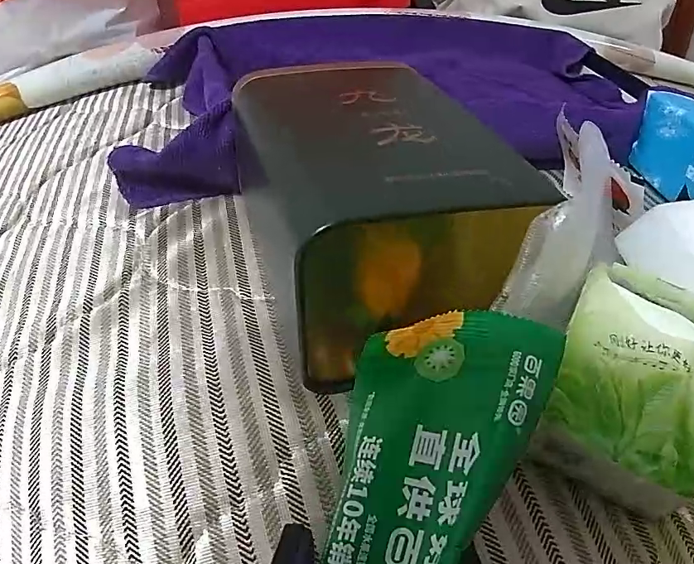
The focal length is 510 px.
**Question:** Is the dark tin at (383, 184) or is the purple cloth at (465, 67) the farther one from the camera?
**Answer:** the purple cloth

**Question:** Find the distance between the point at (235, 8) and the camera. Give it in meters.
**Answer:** approximately 0.430 meters

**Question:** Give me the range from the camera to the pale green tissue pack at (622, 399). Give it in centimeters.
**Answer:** approximately 12.6 centimeters

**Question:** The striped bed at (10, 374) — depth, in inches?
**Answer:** approximately 6.3 inches

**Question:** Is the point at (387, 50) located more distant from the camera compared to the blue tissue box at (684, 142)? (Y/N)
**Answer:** Y

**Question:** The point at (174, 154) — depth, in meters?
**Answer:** approximately 0.210 meters

